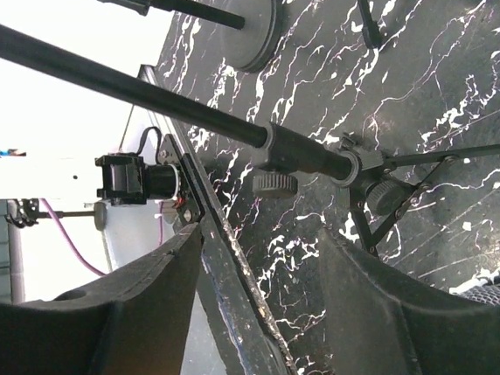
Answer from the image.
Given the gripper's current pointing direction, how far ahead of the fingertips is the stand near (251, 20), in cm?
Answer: About 35.1 centimeters, forward only.
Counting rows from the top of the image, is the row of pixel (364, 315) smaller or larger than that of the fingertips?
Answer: The row number is larger for pixel (364, 315).
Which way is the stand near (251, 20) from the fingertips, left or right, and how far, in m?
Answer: I'd say 0.013 meters left.
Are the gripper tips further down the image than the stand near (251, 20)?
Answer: Yes.
